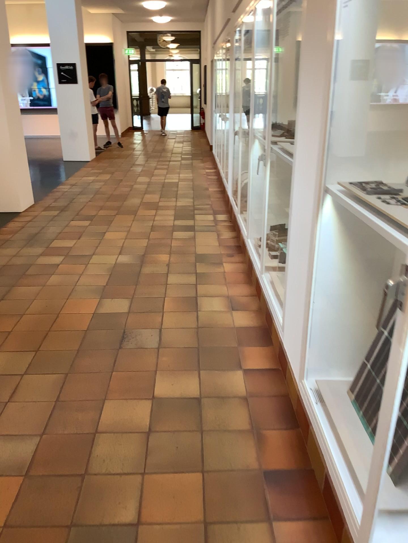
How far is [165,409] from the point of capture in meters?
2.33

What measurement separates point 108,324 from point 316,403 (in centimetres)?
164

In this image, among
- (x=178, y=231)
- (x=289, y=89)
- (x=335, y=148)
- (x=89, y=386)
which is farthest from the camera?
(x=178, y=231)

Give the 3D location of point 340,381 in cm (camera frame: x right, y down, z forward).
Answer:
(66, 56, 218)

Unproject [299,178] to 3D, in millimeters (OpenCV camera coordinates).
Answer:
(429, -389, 2014)

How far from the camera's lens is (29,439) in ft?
6.98

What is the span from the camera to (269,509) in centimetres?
176

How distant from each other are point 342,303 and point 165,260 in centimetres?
237

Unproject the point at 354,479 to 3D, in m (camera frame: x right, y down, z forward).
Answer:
(0.56, 0.79, 1.66)

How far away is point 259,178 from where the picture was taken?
4.30m

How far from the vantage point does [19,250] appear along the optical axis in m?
4.49

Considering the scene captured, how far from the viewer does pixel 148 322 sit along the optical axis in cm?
321

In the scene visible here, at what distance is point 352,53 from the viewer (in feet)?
5.74

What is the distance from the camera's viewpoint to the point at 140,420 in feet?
7.40

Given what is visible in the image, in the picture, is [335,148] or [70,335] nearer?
[335,148]

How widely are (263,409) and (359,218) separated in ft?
3.98

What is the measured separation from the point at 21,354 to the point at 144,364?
2.58 ft

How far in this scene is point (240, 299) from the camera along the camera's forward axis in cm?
355

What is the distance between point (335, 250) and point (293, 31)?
2361mm

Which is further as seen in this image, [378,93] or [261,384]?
[261,384]

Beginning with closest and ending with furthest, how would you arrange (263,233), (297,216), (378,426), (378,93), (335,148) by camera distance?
(378,426), (378,93), (335,148), (297,216), (263,233)

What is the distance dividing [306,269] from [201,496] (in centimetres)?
106

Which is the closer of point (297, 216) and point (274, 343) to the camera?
point (297, 216)
